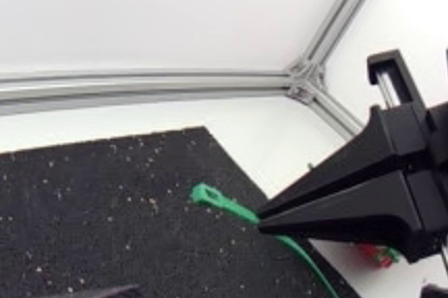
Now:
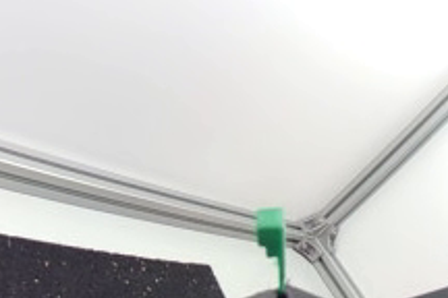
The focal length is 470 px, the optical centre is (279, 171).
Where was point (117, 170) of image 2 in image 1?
[96, 66]
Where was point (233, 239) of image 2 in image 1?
[225, 98]
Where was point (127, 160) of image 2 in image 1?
[102, 54]
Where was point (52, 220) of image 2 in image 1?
[49, 127]
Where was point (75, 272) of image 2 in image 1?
[79, 163]
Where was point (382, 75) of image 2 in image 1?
out of view
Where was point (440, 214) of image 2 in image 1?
[417, 31]
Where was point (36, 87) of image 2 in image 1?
out of view
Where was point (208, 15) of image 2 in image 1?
out of view
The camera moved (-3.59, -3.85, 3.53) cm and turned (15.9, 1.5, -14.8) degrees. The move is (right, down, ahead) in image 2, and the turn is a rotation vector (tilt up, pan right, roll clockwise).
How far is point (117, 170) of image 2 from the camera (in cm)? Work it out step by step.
Same point in image 1: (96, 66)
Lens distortion: too large to triangulate
Depth ≈ 61.4 cm
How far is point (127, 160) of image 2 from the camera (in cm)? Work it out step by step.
Same point in image 1: (102, 54)
Lens distortion: too large to triangulate
Depth ≈ 61.5 cm
